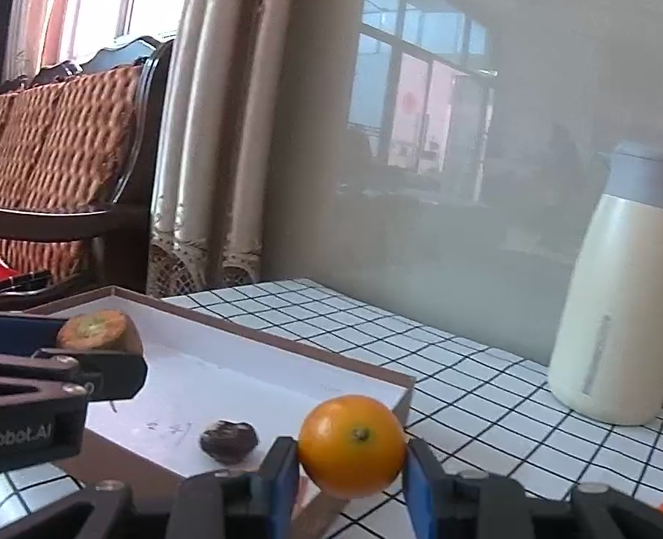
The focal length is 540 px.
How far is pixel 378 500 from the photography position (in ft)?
1.090

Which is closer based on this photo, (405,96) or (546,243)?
(546,243)

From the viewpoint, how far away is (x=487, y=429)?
0.446 metres

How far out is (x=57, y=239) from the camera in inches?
32.53

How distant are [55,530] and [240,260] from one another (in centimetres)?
82.3

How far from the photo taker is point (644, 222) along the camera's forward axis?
0.446 meters

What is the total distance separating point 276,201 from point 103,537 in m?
0.873

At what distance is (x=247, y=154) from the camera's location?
846mm

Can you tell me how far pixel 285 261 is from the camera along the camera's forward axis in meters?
0.919

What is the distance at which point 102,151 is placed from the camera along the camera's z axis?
99.3cm

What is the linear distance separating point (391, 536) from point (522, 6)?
0.639 m

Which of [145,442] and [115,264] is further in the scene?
[115,264]

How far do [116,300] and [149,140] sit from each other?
0.508 m

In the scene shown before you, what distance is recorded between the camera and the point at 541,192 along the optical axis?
0.630 metres

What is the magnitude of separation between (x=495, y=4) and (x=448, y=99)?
152 mm

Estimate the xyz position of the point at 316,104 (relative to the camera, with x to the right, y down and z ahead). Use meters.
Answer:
(-0.025, -0.268, 0.859)

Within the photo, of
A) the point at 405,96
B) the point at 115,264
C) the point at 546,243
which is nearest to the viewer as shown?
the point at 546,243

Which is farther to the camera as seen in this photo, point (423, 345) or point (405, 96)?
point (405, 96)

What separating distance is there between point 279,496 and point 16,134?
171.6cm

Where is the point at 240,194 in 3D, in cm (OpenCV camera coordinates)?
(-14.5, -12.0, 85.8)

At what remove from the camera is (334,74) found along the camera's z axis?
32.76 inches

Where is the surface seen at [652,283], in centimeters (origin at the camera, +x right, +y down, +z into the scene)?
(29.6, 0.7, 44.4)

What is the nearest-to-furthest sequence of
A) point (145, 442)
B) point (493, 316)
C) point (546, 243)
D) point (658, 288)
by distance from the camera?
point (145, 442) → point (658, 288) → point (546, 243) → point (493, 316)
